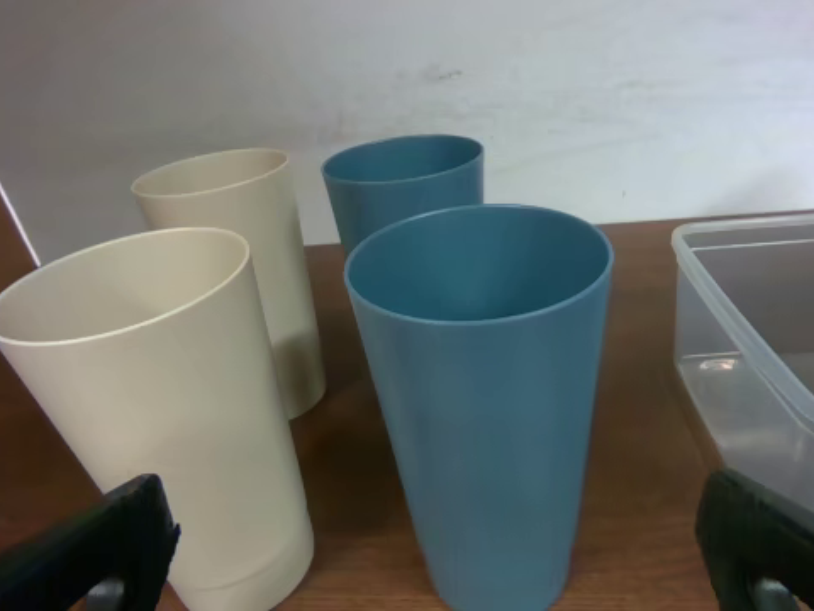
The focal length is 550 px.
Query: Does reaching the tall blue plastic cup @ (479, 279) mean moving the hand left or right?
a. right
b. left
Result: a
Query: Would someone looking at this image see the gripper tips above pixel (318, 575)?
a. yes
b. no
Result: a
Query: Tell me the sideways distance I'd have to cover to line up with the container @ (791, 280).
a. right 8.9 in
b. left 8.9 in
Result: a
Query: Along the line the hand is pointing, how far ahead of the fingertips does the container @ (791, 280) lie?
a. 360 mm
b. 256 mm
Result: b
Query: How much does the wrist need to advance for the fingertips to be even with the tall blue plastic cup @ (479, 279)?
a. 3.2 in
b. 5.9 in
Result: b
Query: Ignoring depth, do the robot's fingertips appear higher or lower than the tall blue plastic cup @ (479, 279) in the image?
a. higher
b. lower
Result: b
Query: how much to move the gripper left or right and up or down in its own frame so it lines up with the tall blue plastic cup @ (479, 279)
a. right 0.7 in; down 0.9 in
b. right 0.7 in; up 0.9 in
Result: a
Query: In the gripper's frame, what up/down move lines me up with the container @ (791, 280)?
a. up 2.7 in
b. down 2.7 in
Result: b
